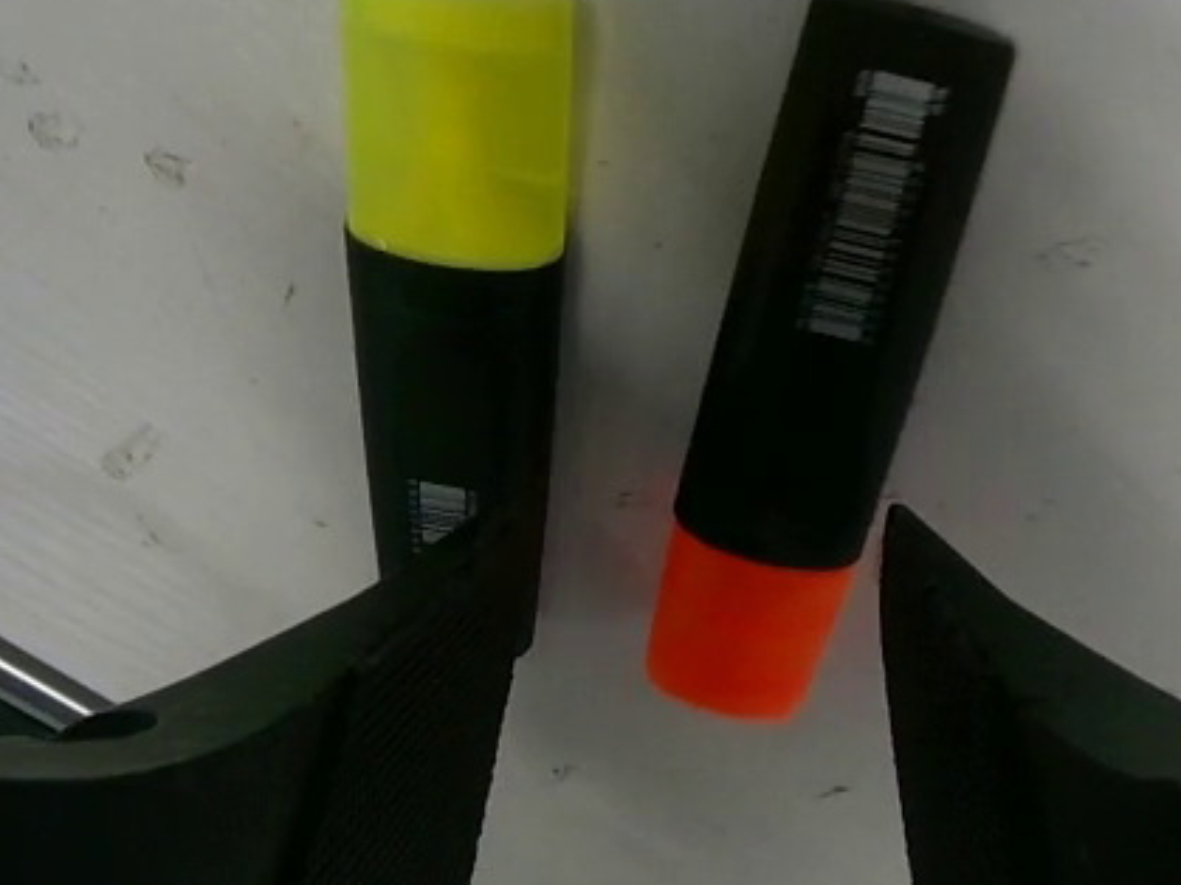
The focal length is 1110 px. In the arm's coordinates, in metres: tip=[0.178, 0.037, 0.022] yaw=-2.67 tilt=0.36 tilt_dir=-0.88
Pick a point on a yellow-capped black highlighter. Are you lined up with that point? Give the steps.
Yellow-capped black highlighter: at (449, 274)
Going straight down, the gripper lands at: (700, 516)
Error right in the picture ≈ -0.030 m
Error up in the picture ≈ 0.036 m
Picture right, in the arm's axes = (cos(yaw), sin(yaw)) = (cos(-2.67), sin(-2.67)) = (-0.891, -0.454)
Picture up, in the arm's axes = (-sin(yaw), cos(yaw)) = (0.454, -0.891)
Move = error right × picture right + error up × picture up = -0.030 × (-0.891, -0.454) + 0.036 × (0.454, -0.891) = (0.043, -0.018) m
Goal = tip + move = (0.178, 0.037) + (0.043, -0.018) = (0.221, 0.019) m
Length of the move = √(0.043² + (-0.018)²) = 0.047 m
Lined up (within 0.02 m)? 0.047 ≥ 0.02, so no
